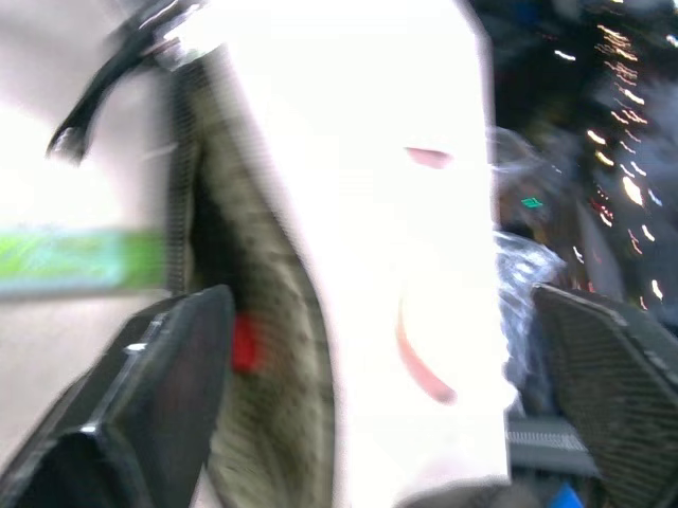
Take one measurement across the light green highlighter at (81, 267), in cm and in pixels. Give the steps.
True size ≈ 2.7 cm
Opposite edges: (80, 230), (83, 290)
Apparent size = sqrt((83 - 80)^2 + (290 - 230)^2) = 60 px
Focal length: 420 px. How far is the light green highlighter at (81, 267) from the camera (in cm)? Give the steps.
Depth = focal length * true size / apparent size = 420 * 2.7 / 60 = 18.9 cm
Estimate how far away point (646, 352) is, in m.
0.065
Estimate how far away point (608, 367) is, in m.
0.072
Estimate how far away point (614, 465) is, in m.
0.071
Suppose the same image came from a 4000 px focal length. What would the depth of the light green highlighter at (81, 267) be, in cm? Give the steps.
Depth = focal length * true size / apparent size = 4000 * 2.7 / 60 = 180.0 cm
